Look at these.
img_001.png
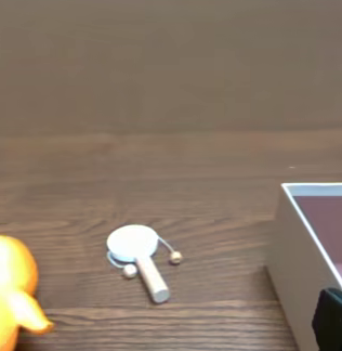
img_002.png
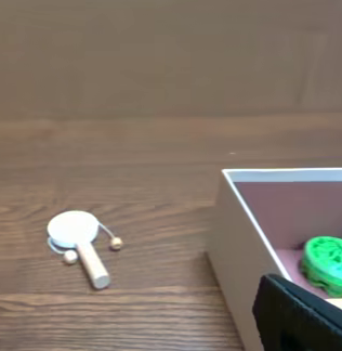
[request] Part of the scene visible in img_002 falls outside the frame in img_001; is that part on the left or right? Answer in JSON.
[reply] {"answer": "right"}
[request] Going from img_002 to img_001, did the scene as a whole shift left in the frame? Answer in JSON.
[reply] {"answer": "no"}
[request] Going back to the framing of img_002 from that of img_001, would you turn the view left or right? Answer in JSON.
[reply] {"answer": "right"}
